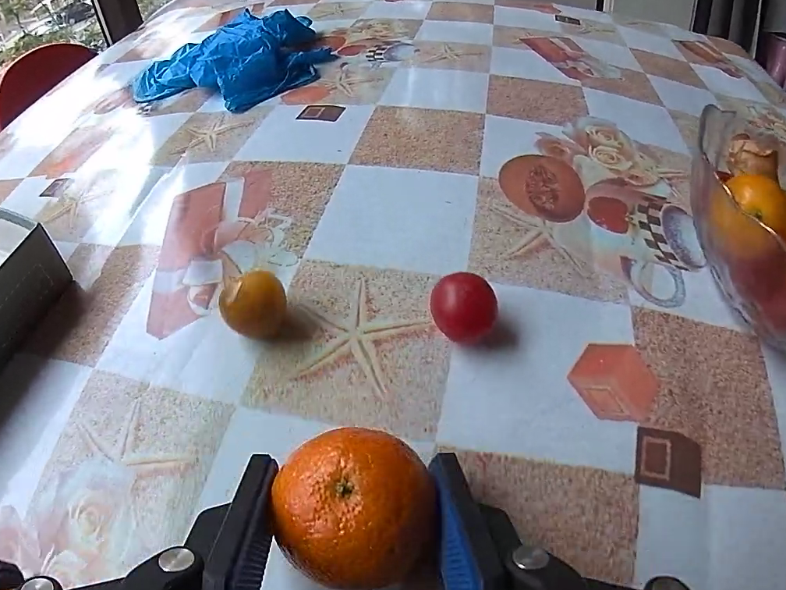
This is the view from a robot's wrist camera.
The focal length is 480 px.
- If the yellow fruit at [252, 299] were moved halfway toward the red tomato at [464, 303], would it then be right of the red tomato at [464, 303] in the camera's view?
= no
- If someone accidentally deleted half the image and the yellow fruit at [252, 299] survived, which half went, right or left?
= right
